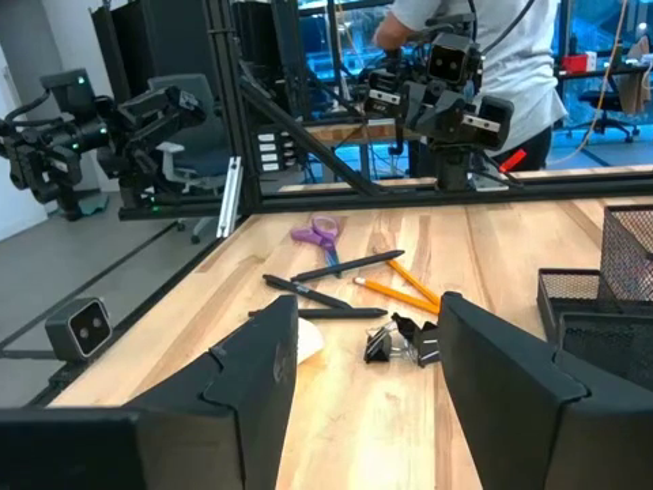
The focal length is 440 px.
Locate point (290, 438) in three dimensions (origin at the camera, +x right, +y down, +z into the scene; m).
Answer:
(-0.025, 0.135, 0.309)

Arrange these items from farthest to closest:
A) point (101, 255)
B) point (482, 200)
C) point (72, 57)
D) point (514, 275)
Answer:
point (72, 57) > point (101, 255) > point (482, 200) > point (514, 275)

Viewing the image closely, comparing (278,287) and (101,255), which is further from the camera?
(101,255)

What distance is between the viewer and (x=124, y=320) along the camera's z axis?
1.569 feet

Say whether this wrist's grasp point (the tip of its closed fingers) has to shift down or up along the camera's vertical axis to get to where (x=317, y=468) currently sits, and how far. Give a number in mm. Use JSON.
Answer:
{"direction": "down", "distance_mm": 125}

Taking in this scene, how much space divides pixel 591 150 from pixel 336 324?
381.6cm

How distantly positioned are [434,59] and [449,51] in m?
0.020

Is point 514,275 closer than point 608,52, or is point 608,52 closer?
point 514,275

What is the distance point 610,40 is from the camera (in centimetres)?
344.5

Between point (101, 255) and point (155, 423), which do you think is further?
point (101, 255)

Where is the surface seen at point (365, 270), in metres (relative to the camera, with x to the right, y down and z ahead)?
(0.047, 0.030, 0.535)

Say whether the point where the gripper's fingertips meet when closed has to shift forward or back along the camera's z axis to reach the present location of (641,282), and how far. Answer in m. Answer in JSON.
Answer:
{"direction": "forward", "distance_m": 0.206}

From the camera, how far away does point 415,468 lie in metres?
0.273

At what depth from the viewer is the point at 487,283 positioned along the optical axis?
1.534 feet

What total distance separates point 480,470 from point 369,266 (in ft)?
1.516

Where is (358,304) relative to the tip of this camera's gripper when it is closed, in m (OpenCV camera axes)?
(0.022, 0.044, 0.357)

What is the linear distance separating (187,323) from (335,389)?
0.651ft

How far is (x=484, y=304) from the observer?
1.426 ft

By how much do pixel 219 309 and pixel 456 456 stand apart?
29.7 centimetres

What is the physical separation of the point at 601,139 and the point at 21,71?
16.005ft

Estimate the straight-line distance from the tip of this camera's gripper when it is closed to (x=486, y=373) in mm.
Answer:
34

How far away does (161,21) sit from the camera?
294.5 centimetres

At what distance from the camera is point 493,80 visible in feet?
2.983

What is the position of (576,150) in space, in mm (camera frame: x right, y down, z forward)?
(1907, -721, 3331)

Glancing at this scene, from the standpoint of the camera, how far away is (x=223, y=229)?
0.714 metres

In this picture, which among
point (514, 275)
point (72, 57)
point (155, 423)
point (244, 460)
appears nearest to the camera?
point (155, 423)

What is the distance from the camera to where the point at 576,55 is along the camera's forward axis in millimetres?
3382
